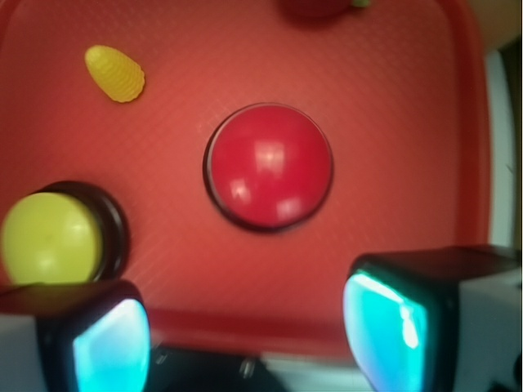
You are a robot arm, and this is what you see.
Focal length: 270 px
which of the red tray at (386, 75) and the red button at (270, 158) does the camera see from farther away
The red tray, I'd say.
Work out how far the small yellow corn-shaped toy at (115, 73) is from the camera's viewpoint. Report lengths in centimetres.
Around 17.1 centimetres.
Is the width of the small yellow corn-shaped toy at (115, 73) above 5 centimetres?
Nope.
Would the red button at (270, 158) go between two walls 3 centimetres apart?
Nope.
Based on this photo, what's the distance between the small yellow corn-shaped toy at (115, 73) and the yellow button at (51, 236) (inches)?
About 4.4 inches apart.
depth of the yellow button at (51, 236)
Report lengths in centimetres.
The yellow button at (51, 236) sits about 16.0 centimetres away.
